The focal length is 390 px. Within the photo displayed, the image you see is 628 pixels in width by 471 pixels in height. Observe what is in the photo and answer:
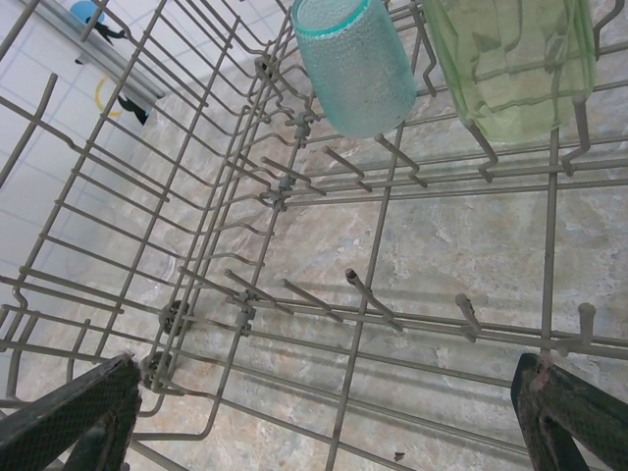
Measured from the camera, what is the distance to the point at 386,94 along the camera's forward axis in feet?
0.900

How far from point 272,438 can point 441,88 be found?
329mm

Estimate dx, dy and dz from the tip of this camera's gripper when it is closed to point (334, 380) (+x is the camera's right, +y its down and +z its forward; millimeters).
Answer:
(10, 73, 192)

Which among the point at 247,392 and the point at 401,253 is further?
the point at 247,392

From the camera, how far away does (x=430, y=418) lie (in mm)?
239

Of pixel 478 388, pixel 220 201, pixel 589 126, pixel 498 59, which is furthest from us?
pixel 220 201

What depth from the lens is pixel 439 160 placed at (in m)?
0.293

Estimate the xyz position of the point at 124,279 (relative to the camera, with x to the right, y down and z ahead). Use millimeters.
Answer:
(-262, 58, 517)

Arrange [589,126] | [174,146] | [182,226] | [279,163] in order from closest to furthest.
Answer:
[589,126] → [279,163] → [182,226] → [174,146]

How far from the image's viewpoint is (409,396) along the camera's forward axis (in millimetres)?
252

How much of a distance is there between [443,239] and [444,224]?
1.3 cm

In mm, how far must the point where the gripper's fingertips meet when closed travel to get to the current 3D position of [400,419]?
183

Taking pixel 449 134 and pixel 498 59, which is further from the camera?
pixel 449 134

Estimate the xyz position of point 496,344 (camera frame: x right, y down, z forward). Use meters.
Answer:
(0.111, 0.068, 0.237)

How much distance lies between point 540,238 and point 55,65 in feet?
2.547

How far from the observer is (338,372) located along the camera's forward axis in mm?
287

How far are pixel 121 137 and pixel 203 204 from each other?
38.2 centimetres

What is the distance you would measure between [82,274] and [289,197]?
0.411 metres

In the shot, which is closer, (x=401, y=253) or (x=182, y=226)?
(x=401, y=253)

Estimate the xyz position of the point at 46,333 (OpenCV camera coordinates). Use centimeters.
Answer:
(-41.2, 14.7, 57.6)

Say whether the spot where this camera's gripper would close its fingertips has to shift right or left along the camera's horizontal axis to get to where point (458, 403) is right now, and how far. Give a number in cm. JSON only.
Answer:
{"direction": "right", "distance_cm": 8.5}

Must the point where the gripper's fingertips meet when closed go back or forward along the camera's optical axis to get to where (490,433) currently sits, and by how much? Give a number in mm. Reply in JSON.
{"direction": "forward", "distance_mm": 124}

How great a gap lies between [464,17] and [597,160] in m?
0.145

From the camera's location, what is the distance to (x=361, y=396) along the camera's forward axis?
0.884ft

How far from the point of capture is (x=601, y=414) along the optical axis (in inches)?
2.57

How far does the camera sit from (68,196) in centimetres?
66.9

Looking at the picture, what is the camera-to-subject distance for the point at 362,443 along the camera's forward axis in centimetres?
25.5
